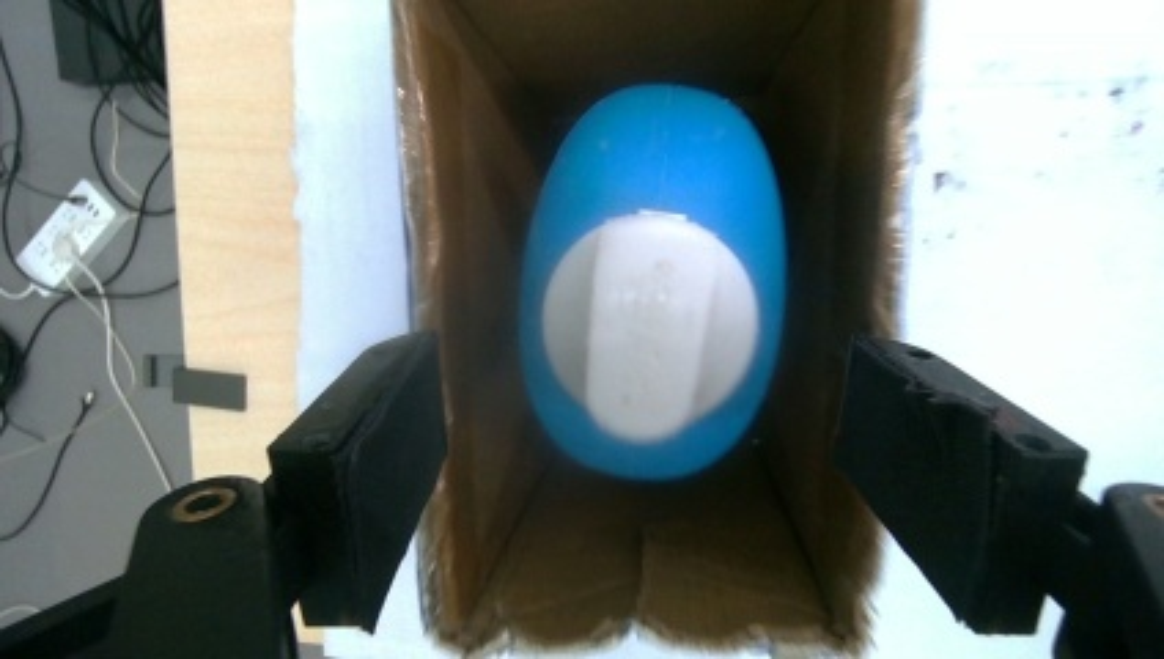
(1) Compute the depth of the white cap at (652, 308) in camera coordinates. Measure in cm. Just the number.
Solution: 9.6
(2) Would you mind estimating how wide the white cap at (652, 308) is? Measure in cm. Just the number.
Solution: 3.5
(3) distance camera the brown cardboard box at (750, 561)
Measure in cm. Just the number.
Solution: 14.7
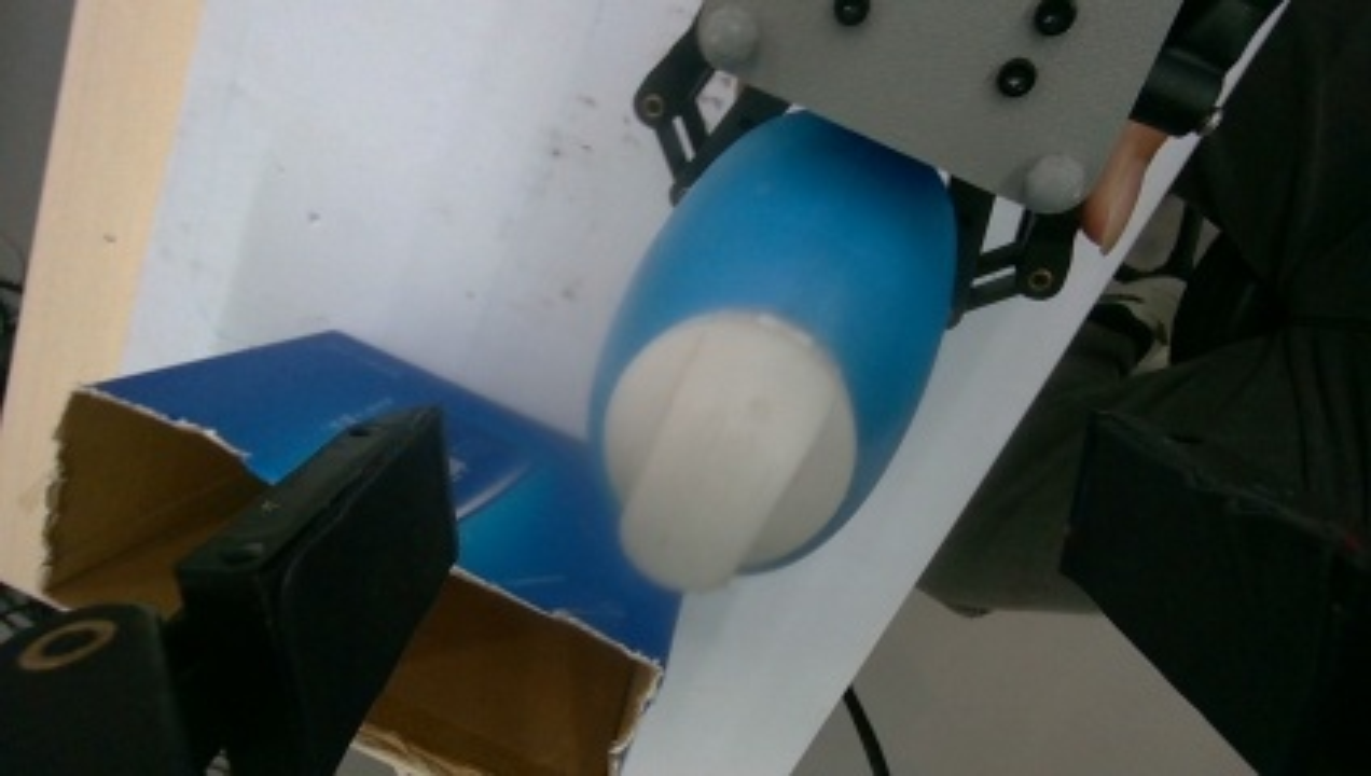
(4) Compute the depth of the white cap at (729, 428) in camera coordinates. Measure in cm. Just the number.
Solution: 8.3
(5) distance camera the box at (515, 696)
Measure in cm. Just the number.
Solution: 34.4
